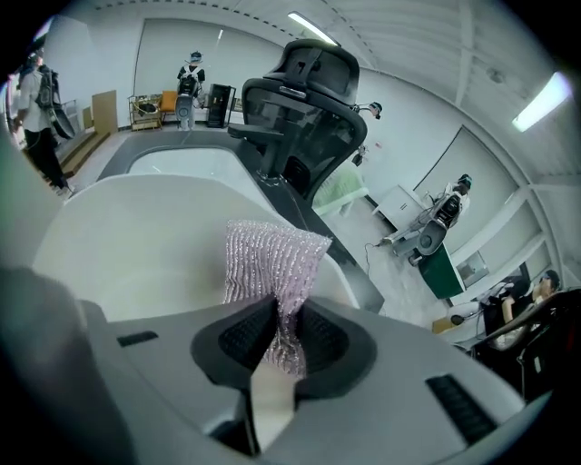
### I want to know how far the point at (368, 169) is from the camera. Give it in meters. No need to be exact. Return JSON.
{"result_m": 2.54}

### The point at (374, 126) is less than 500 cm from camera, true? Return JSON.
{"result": true}

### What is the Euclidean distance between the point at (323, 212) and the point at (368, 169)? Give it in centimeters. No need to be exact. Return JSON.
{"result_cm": 257}

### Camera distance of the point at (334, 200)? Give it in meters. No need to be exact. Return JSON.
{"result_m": 0.73}

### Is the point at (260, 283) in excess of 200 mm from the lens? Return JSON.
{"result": false}

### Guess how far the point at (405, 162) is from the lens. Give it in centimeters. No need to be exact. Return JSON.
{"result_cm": 197}

